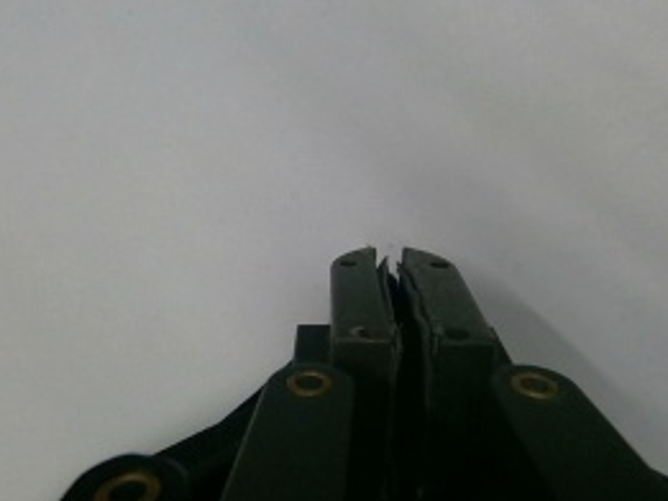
- sensor-to-point (88, 405) distance: 125 mm.
- nearest pick (point (385, 285), point (280, 297)): Point (385, 285).
- depth of point (116, 318): 133 mm.
